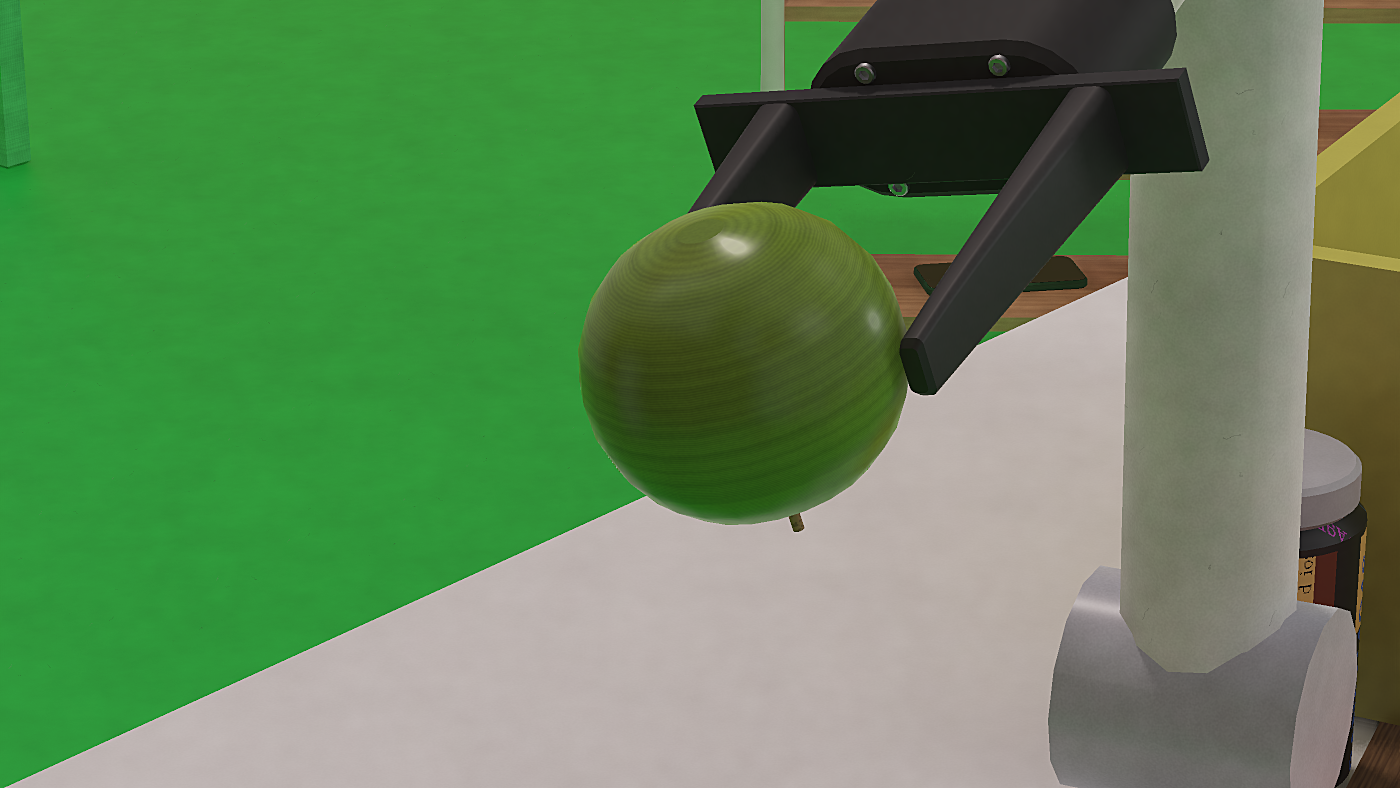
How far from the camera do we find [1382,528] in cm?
130.5

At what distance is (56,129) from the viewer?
14.070 feet

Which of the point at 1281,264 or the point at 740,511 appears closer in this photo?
the point at 740,511

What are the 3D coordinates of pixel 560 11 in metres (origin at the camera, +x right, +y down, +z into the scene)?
(-0.180, -0.492, 4.768)

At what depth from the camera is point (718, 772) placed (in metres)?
1.299

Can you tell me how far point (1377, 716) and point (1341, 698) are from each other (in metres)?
0.213

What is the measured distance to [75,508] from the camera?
3.227 meters

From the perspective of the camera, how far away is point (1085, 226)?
3942 millimetres

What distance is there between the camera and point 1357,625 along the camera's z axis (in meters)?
1.255

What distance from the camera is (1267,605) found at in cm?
108.7

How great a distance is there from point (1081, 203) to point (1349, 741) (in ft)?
1.676

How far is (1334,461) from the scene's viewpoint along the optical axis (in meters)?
1.244

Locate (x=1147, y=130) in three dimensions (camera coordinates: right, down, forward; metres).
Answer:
(0.099, -0.058, 0.817)

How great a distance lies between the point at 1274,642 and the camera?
108.9 cm

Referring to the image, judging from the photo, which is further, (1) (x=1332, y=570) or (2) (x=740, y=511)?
(1) (x=1332, y=570)

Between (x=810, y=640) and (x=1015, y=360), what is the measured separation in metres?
0.319

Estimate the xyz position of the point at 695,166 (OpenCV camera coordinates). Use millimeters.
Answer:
(-5, -255, 4146)

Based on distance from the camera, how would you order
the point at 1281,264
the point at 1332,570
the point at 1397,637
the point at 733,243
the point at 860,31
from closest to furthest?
the point at 733,243 → the point at 860,31 → the point at 1281,264 → the point at 1332,570 → the point at 1397,637

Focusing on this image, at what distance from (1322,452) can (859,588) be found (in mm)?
252

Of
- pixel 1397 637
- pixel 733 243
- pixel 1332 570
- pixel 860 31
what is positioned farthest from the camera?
pixel 1397 637

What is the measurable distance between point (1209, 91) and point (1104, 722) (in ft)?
0.654

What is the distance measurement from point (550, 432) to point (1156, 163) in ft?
8.473

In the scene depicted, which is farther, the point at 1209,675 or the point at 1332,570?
the point at 1332,570
